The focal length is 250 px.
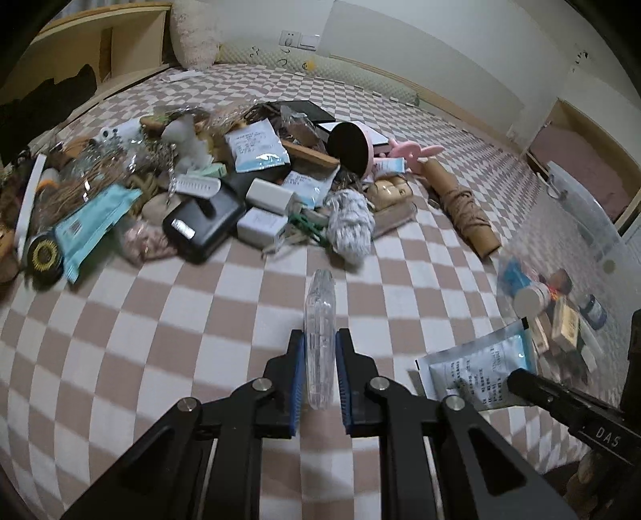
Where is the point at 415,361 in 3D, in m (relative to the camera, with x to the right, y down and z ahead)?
(0.087, 0.078, 0.197)

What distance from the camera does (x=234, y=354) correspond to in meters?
0.17

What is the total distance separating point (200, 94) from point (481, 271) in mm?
695

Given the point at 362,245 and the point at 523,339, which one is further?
the point at 362,245

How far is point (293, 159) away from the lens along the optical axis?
308 mm

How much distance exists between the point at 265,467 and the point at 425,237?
31.5cm

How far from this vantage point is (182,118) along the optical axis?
192 mm

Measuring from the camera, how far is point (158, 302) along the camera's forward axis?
17.1cm

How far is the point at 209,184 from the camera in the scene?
0.669 ft

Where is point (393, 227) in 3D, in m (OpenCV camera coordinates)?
(0.096, -0.060, 0.296)

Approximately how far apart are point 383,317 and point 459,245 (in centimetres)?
19.8

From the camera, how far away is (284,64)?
2.295 ft

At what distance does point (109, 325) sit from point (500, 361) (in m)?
0.30

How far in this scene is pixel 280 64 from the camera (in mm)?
696

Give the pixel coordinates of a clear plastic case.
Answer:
[319, 336]

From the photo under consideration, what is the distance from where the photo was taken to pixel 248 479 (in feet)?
0.14

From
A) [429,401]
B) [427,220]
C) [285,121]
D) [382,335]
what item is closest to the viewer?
[429,401]

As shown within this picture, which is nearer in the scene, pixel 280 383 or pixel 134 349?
pixel 280 383
